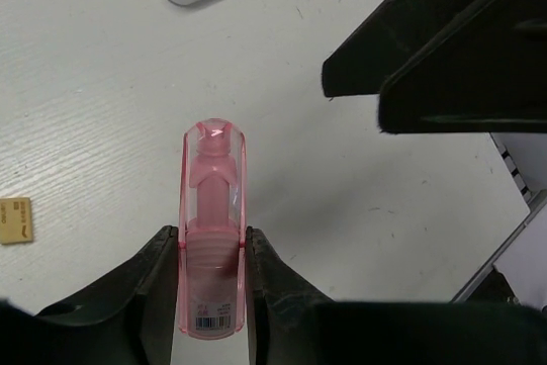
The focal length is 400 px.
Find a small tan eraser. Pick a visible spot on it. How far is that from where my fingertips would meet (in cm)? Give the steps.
Where the fingertips would meet: pixel (212, 236), depth ≈ 14.9 cm
Small tan eraser: pixel (13, 212), depth ≈ 28.6 cm
Ahead = object depth - fingertip depth = 28.6 - 14.9 = 13.7 cm
Right of the fingertips ≈ -14.9 cm
Down from the fingertips ≈ -0.2 cm
Total distance = √(ahead² + right² + down²) = √(13.7² + (-14.9)² + (-0.2)²) = 20.2 cm
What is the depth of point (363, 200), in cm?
42.6
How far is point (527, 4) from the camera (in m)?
0.088
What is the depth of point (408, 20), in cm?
14.0
